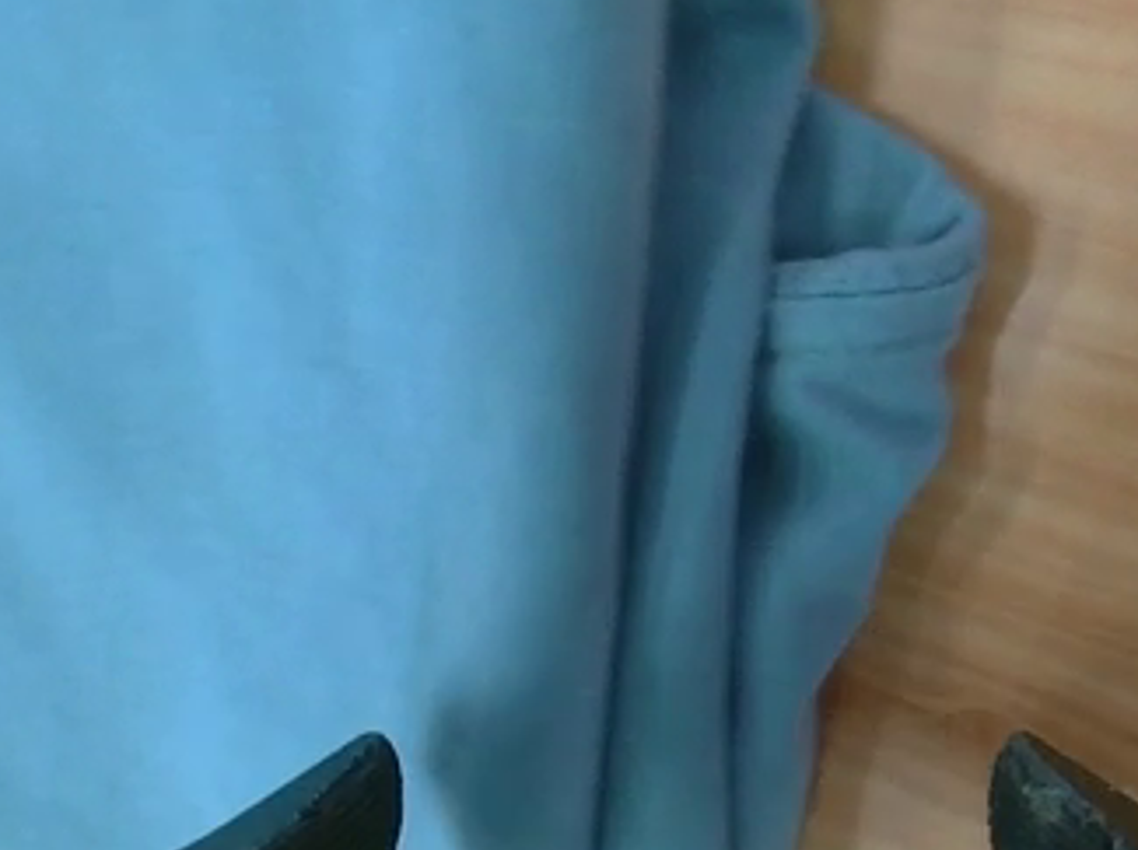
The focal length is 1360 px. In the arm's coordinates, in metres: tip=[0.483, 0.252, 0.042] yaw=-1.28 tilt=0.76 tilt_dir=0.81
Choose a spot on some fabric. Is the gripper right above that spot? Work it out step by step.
Fabric: pixel (257, 271)
Spot straight below the gripper: (696, 780)
Gap right in the picture ≈ -0.057 m
Gap up in the picture ≈ 0.055 m
Picture right, in the arm's axes = (cos(yaw), sin(yaw)) = (cos(-1.28), sin(-1.28)) = (0.287, -0.958)
Picture up, in the arm's axes = (-sin(yaw), cos(yaw)) = (0.958, 0.287)
Move = gap right × picture right + gap up × picture up = -0.057 × (0.287, -0.958) + 0.055 × (0.958, 0.287) = (0.036, 0.070) m
Goal = tip + move = (0.483, 0.252) + (0.036, 0.070) = (0.519, 0.322) m
Distance to move = √(0.036² + 0.070²) = 0.079 m
Lined up (within 0.02 m)? 0.079 ≥ 0.02, so no
